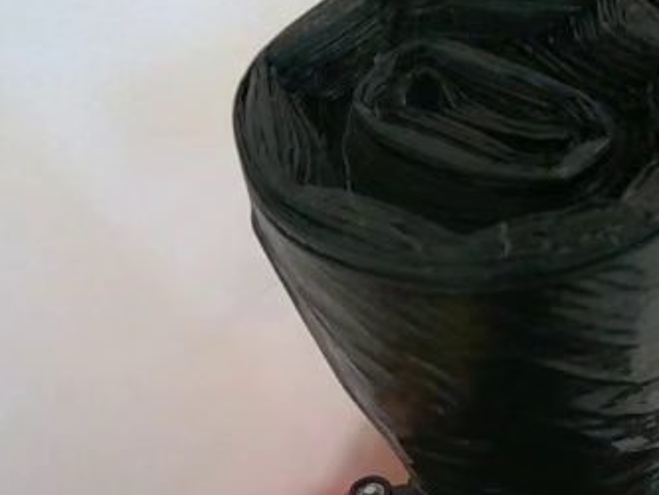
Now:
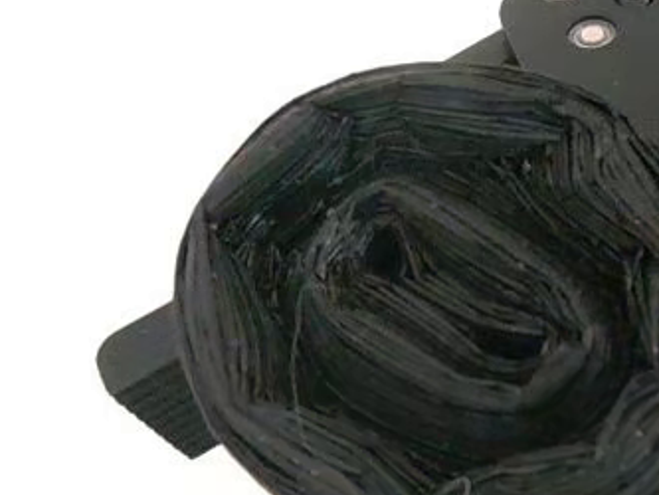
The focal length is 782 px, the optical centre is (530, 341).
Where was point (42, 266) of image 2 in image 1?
[167, 216]
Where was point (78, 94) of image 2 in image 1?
[201, 70]
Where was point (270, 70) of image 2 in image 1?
hidden
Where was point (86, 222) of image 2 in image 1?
[202, 181]
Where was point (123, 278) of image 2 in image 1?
[228, 232]
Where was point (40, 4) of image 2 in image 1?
out of view
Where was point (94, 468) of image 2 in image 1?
[198, 398]
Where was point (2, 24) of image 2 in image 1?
[148, 10]
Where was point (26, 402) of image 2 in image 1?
[149, 334]
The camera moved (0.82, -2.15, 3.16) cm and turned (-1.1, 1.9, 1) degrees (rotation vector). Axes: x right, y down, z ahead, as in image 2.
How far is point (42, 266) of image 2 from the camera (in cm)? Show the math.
Match in image 1: (167, 216)
Lens distortion: small
Corrected for the turn = (167, 216) rotated by (1.1, -1.9, -1) degrees = (131, 205)
Parallax in x = 131 - 42 = 89 px
Pixels from centre = 131 - 530 = -399 px
Depth = (focal length * move right - pixels from centre * move ahead) / parallax = (782 * 0.82 - (-399) * 3.16) / 89 = (641.24 - (-1260.84)) / 89 = 1902.08 / 89 = 21.4 cm
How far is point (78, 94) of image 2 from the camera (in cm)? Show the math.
Match in image 1: (201, 70)
Lens distortion: small
Corrected for the turn = (201, 70) rotated by (1.1, -1.9, -1) degrees = (163, 55)
Parallax in x = 163 - 78 = 85 px
Pixels from centre = 163 - 530 = -367 px
Depth = (focal length * move right - pixels from centre * move ahead) / parallax = (782 * 0.82 - (-367) * 3.16) / 85 = (641.24 - (-1159.72)) / 85 = 1800.96 / 85 = 21.2 cm
